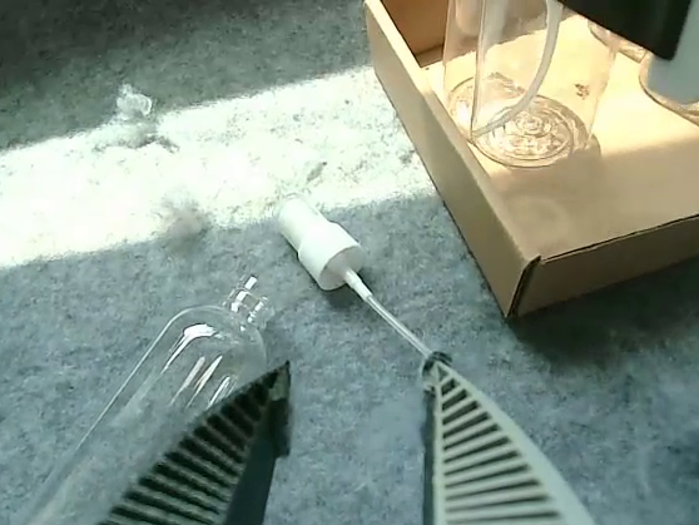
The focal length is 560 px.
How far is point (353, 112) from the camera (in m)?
0.274
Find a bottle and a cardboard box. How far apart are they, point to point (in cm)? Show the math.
Bottle: pixel (208, 351), depth ≈ 23.0 cm
Cardboard box: pixel (575, 226), depth ≈ 22.8 cm
Gap in the image plane ≈ 15.6 cm
Depth gap = 23.0 - 22.8 = 0.2 cm
Distance = sqrt(gap in the image plane^2 + depth gap^2) = sqrt(15.6^2 + 0.2^2) = 15.6 cm
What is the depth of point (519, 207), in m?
0.236
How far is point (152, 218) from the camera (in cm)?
26.5
